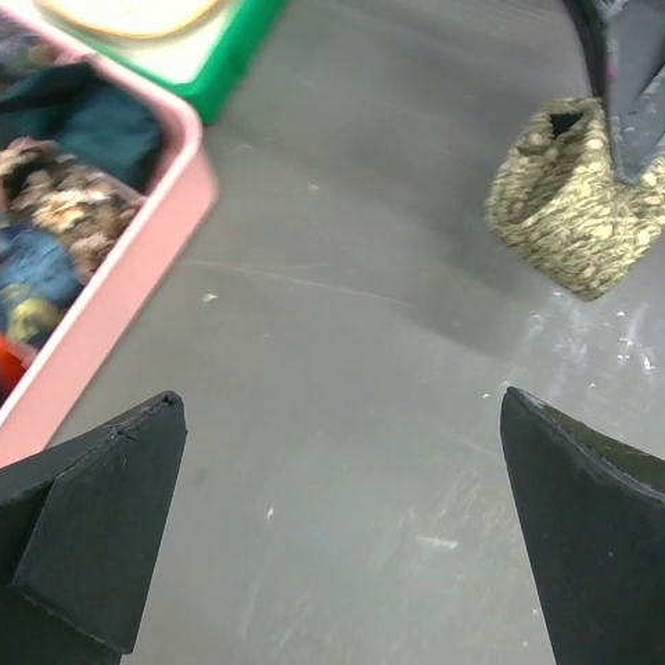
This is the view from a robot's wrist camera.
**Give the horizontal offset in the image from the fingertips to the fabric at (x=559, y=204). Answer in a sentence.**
To line the gripper up with the fabric at (x=559, y=204), it needs to move 0.105 m right.

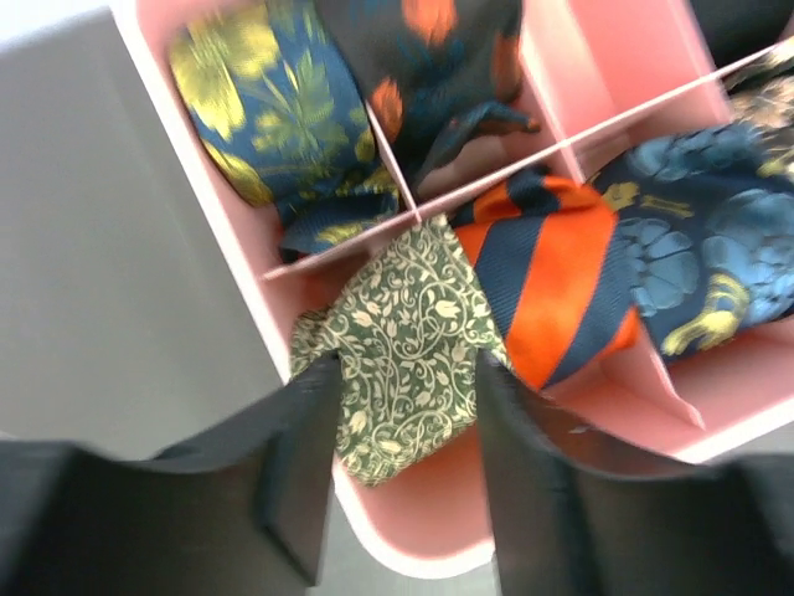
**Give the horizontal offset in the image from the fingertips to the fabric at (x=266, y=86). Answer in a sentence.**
To line the gripper up with the fabric at (x=266, y=86), it needs to move 0.047 m left.

